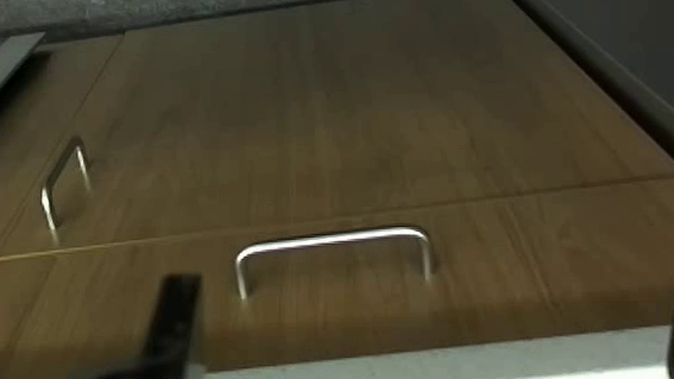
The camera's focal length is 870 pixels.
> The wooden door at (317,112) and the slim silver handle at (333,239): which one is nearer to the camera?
slim silver handle
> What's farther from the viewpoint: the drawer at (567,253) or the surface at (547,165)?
surface at (547,165)
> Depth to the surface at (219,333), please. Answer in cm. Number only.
44.8
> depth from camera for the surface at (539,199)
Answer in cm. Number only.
54.8
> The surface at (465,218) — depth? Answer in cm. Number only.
53.5
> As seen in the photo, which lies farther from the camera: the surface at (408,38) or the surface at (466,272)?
surface at (408,38)
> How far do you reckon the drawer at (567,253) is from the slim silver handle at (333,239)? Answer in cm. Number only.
12.8
